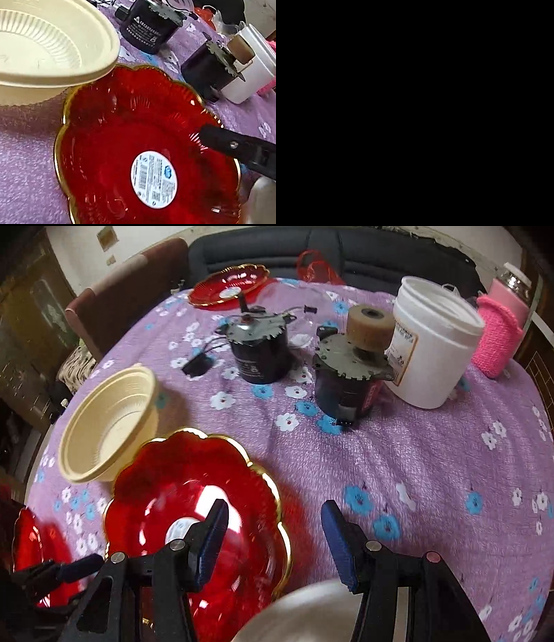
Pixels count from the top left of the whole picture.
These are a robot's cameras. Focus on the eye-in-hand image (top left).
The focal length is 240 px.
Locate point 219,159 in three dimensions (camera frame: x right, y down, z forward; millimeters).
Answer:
(73, 36, 201)

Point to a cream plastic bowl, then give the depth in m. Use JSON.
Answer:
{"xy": [8, 35], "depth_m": 0.177}

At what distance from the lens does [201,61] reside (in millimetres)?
284

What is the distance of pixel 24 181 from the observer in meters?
0.120

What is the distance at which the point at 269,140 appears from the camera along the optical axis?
0.405m

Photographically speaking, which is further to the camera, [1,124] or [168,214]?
[168,214]

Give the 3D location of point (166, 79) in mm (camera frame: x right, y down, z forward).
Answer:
(24, -28, 201)

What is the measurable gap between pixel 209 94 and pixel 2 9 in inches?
9.51

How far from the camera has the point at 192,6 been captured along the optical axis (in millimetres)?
296

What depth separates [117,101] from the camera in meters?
0.176

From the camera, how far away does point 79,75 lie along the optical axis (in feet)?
0.382

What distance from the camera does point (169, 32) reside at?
0.267 m

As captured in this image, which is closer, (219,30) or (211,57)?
(211,57)

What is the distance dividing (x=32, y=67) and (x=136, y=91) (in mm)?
81

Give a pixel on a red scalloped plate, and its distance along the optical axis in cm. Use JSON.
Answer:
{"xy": [147, 165], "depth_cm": 17.7}

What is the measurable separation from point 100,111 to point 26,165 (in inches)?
2.46

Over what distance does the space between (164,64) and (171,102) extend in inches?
3.92

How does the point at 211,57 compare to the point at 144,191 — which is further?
the point at 211,57

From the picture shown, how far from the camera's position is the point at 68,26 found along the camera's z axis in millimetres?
186
